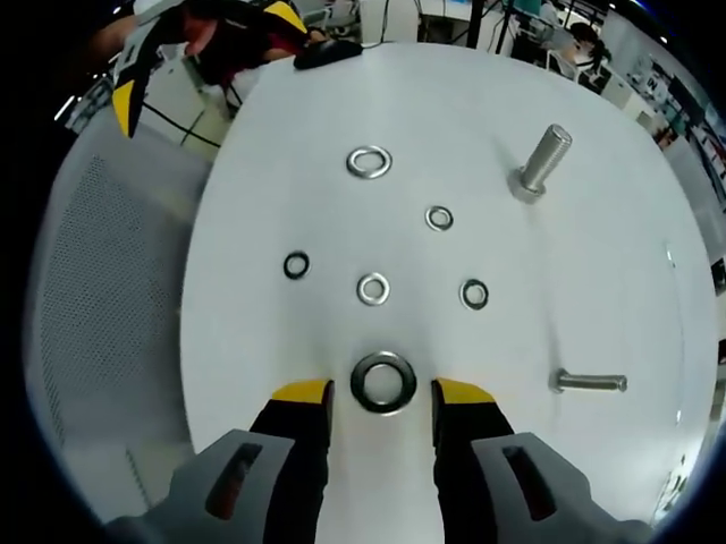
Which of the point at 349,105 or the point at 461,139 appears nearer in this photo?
the point at 461,139

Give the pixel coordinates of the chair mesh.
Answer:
[103, 285]

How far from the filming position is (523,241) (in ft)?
0.471

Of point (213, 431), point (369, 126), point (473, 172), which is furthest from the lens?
point (369, 126)

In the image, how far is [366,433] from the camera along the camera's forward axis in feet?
0.370

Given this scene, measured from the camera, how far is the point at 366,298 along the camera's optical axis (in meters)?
0.137

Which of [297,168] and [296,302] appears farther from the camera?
[297,168]

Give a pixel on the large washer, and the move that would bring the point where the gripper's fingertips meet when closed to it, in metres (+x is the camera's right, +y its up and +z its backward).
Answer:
(385, 382), offset (0.003, 0.005, 0.004)

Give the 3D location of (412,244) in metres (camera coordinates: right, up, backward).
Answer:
(0.025, 0.021, -0.146)

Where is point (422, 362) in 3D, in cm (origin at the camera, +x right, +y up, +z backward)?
(2.8, -4.6, -12.4)

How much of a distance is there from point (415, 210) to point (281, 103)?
215 millimetres

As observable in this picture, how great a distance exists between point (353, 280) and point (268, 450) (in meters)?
0.102

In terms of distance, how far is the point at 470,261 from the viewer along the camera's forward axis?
0.462 ft

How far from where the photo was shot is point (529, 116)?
195 millimetres

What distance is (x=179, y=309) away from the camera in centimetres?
15.0

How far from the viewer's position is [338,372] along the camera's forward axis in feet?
0.409

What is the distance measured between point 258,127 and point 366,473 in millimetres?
311

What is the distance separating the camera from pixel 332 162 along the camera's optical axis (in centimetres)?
17.2

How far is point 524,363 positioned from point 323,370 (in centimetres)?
12.0
